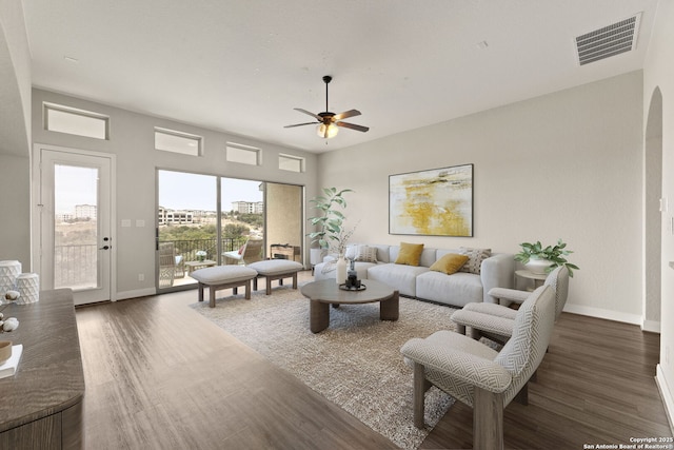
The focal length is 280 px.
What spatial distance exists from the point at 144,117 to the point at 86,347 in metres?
3.63

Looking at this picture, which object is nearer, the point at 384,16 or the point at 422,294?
the point at 384,16

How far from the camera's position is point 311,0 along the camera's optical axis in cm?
230

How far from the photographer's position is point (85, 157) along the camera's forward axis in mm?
4238

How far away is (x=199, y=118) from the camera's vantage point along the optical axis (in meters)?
4.92

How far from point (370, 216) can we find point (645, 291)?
4268 mm

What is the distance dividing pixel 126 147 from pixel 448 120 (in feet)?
17.8

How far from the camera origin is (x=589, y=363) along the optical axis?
8.21 ft

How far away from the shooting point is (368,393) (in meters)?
2.07

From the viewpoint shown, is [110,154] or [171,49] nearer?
[171,49]

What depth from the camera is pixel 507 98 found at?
13.6 ft

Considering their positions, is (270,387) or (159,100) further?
(159,100)

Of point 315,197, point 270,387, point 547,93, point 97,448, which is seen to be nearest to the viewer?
point 97,448

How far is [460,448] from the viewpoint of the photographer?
158 centimetres

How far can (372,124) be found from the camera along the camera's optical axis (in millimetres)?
5285

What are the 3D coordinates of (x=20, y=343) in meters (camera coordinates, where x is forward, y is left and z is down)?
(1.16, 1.29, 0.48)

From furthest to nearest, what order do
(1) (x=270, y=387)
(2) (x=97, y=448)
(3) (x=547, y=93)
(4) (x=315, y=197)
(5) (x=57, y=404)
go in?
(4) (x=315, y=197) > (3) (x=547, y=93) > (1) (x=270, y=387) > (2) (x=97, y=448) > (5) (x=57, y=404)

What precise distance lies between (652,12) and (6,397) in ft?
14.9

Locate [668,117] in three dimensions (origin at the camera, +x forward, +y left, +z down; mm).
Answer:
(2020, -2358, -765)

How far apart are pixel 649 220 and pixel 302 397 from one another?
415 cm

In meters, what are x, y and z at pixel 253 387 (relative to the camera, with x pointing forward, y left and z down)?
(2.17, 0.64, 1.24)

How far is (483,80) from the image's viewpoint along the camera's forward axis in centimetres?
359

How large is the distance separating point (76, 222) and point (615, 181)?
7364mm
